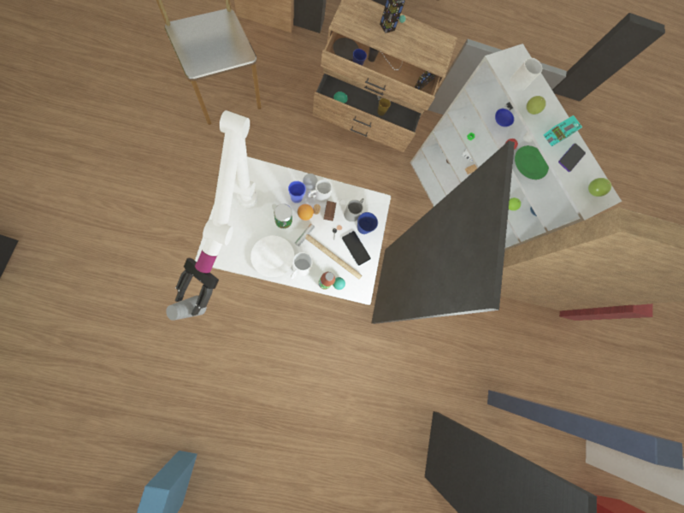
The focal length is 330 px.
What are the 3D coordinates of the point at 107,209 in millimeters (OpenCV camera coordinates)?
(-1523, -308, 2157)

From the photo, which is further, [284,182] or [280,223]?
[284,182]

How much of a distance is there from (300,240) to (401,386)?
1337 mm

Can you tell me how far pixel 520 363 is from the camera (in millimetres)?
2347

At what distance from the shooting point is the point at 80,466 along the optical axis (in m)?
1.832

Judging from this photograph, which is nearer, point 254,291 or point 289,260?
point 289,260

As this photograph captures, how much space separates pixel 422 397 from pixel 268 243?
152.0 cm

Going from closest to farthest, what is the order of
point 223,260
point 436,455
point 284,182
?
point 223,260 < point 284,182 < point 436,455

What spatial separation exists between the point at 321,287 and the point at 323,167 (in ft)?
4.392

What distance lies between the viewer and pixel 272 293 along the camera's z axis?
2196mm

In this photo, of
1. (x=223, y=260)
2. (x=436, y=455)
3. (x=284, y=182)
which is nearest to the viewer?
(x=223, y=260)

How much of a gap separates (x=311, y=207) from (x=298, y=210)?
2.24 inches

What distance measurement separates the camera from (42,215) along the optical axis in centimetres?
209.0

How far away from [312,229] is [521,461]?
1.275 m

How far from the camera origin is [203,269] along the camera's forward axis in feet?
3.407

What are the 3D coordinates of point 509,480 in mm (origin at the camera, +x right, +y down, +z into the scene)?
(697, 932, 1385)

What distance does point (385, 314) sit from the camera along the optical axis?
1959 mm

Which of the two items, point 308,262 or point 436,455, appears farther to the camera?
point 436,455

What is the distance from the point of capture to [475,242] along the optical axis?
3.563ft

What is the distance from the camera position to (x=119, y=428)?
189.8 cm

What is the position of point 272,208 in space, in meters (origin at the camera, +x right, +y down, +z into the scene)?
(-0.300, -0.208, 1.433)

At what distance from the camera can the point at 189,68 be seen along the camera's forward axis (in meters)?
1.962

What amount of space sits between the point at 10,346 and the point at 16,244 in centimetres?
60.5
